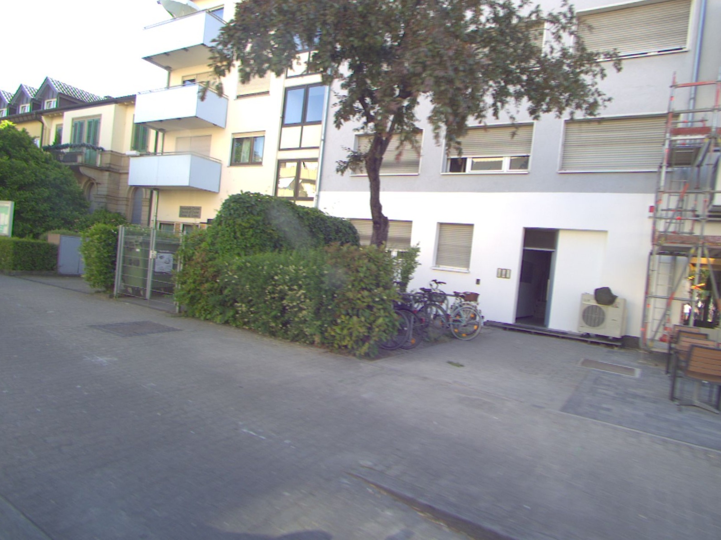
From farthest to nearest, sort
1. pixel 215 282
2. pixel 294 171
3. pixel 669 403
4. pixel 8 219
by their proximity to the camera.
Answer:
pixel 294 171
pixel 8 219
pixel 215 282
pixel 669 403

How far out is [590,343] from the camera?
10695mm

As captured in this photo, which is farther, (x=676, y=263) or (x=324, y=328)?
(x=676, y=263)

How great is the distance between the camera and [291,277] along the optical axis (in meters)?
7.02

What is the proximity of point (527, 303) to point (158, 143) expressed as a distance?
1828cm

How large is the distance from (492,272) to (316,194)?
709 cm

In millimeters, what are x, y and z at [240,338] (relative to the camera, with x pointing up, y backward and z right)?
(-1065, -7231, -1915)

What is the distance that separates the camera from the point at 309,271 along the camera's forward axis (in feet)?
23.0

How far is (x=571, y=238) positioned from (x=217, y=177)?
1427cm

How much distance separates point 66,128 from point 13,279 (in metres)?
16.9

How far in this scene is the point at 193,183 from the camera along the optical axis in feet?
60.4

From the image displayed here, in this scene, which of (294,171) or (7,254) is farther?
(294,171)

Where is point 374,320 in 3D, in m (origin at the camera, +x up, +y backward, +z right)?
(-0.73, -6.63, 0.22)

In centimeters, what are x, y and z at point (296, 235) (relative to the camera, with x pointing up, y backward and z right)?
(70, -963, -136)

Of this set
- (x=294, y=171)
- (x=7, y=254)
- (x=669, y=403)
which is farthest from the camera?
(x=294, y=171)

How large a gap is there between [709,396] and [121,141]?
25.7 m

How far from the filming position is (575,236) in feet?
38.4

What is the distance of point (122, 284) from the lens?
33.3 ft

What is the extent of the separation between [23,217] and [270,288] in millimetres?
15280

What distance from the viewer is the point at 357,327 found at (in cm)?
640

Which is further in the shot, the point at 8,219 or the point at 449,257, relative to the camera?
the point at 8,219

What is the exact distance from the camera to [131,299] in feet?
33.3

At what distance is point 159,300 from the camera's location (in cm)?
999
